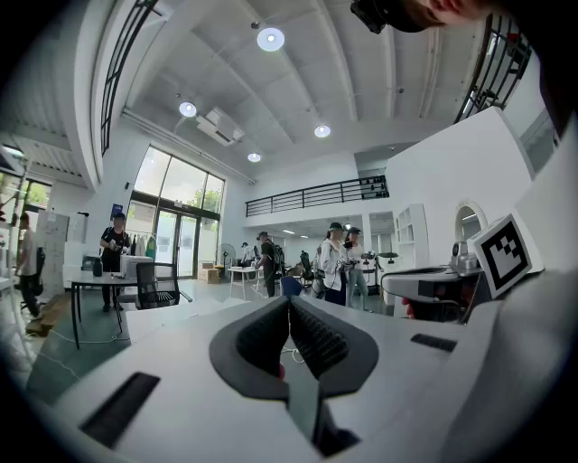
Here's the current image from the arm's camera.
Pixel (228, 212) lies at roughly 6.5 m from the camera.
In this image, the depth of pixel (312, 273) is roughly 4.4 m.
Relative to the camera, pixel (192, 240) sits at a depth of 5.2 m.
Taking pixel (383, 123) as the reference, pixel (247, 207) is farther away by 3.1 m.
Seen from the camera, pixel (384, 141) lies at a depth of 4.5 m.
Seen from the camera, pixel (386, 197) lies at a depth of 4.5 m.
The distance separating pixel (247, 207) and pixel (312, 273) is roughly 5.2 m.
